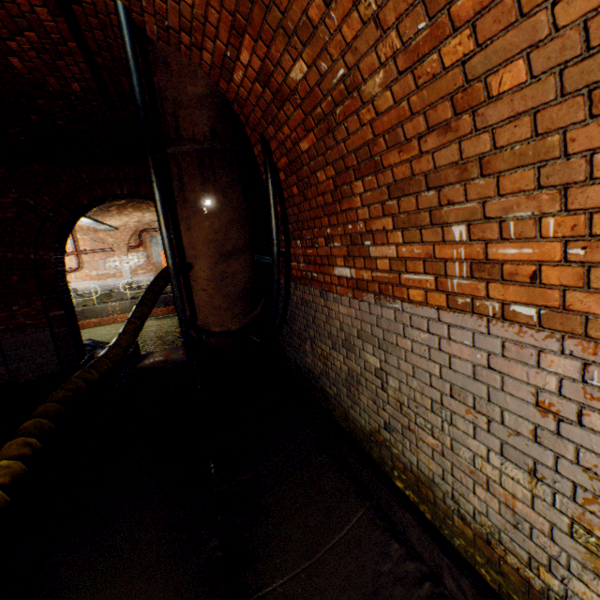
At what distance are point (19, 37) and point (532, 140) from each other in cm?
387

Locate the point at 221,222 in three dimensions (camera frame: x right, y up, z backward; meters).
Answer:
(-0.79, 0.78, -3.01)

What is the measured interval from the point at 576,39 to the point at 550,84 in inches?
4.6

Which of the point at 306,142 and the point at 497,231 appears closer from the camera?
the point at 497,231

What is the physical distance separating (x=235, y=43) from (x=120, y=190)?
5630mm

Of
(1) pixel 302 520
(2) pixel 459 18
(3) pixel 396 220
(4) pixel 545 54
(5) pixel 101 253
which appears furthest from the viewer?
(5) pixel 101 253

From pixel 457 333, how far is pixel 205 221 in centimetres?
244

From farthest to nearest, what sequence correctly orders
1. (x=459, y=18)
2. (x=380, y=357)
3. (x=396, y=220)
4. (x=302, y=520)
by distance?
(x=302, y=520) → (x=380, y=357) → (x=396, y=220) → (x=459, y=18)

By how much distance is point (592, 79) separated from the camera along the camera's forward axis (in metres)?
0.91

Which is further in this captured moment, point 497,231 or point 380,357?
point 380,357

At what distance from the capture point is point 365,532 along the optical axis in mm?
2506

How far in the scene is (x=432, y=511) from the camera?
7.13ft

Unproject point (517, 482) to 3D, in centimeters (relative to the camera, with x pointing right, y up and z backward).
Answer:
(109, -91, -150)

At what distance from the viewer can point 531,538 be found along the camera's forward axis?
1.49 metres

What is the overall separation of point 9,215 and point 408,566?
834 cm

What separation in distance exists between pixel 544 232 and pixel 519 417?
2.84 feet

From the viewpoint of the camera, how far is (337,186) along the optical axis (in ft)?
7.75

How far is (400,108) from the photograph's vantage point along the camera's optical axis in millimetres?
1538

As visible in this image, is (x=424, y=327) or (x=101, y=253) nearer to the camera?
(x=424, y=327)

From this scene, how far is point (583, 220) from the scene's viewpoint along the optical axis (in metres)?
1.04

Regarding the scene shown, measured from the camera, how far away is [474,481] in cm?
175

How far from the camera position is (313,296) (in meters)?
3.48

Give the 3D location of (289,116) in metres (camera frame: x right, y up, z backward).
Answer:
(-0.09, 1.47, -2.40)
